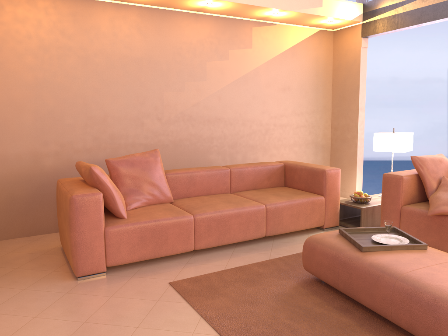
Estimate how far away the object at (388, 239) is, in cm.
266.5
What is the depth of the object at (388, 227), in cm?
284.2
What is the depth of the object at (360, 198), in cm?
427.0
